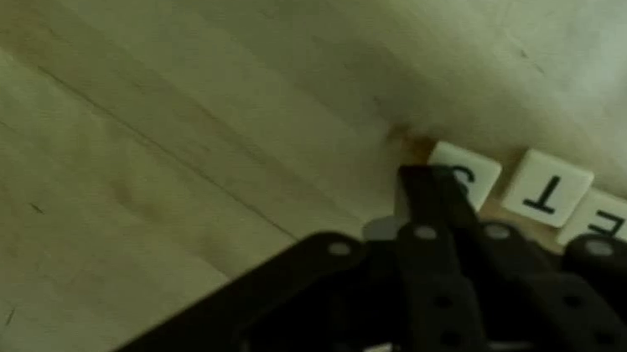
The spot at (199, 173) — depth, in inches?
Answer: 7.4 inches.
For this image, is the spot at (33, 99) less than 3 inches away from the camera?
Answer: No.
depth of the spot at (125, 94)
Measure in inches.
Answer: 7.0 inches.
Estimate how far from the lens the spot at (438, 99) is. Measure in inches.
Answer: 6.5 inches.
Camera distance of the spot at (349, 166), in inches?
Answer: 7.0 inches.
